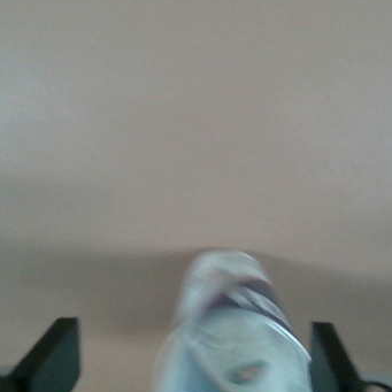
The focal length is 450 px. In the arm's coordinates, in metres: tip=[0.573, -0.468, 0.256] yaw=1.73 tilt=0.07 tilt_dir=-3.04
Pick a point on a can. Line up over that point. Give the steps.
Can: at (238, 372)
Where the gripper would land: (211, 245)
Gap right in the image ≈ 0.018 m
Gap up in the image ≈ -0.035 m
Image right, in the arm's axes = (cos(yaw), sin(yaw)) = (cos(1.73), sin(1.73)) = (-0.159, 0.987)
Image up, in the arm's axes = (-sin(yaw), cos(yaw)) = (-0.987, -0.159)
Move = gap right × image right + gap up × image up = 0.018 × (-0.159, 0.987) + (-0.035) × (-0.987, -0.159) = (0.032, 0.023) m
Goal = tip + move = (0.573, -0.468) + (0.032, 0.023) = (0.605, -0.445) m
Length of the move = √(0.032² + 0.023²) = 0.039 m
Lined up before the move (within 0.02 m)? 0.039 ≥ 0.02, so no
